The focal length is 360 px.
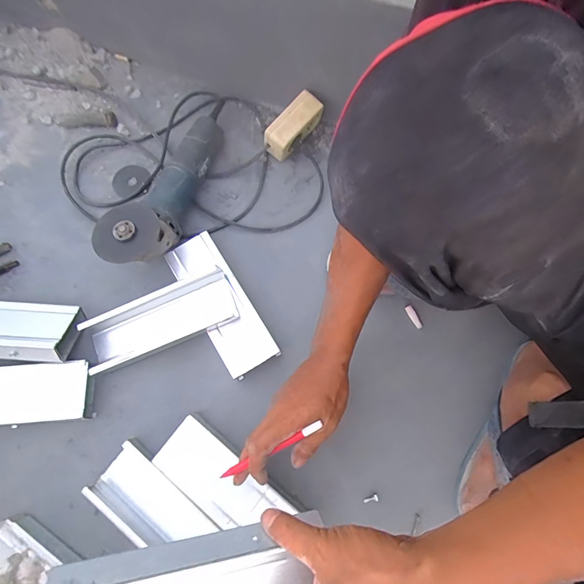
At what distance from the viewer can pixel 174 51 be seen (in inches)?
27.09

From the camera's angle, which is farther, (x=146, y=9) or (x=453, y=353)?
(x=146, y=9)

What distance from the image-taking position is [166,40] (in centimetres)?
67.0

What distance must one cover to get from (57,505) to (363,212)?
22.09 inches

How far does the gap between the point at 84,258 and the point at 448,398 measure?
0.605 m

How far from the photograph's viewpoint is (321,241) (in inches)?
23.80

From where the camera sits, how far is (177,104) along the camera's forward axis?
2.133ft

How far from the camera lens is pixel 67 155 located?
63.0cm

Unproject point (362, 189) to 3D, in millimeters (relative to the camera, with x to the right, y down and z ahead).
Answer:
(34, -49, 176)

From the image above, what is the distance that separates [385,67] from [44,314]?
55.8 centimetres

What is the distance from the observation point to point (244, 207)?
60.6 centimetres

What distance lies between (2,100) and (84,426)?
62.2cm

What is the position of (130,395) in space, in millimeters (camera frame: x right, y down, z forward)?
(-234, 149, 528)

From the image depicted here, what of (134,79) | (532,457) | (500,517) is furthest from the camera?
(134,79)

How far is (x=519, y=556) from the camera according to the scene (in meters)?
0.231

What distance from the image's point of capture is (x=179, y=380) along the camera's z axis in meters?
0.542

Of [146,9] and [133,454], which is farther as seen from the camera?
[146,9]

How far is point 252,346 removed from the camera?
511 millimetres

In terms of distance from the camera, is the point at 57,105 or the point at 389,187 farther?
the point at 57,105

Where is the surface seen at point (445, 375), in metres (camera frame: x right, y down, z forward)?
(0.224, 0.121, 0.530)

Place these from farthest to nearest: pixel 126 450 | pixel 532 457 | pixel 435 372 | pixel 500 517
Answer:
1. pixel 435 372
2. pixel 126 450
3. pixel 532 457
4. pixel 500 517

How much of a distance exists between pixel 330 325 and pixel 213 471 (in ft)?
0.806

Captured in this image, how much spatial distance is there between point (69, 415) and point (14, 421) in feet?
0.232
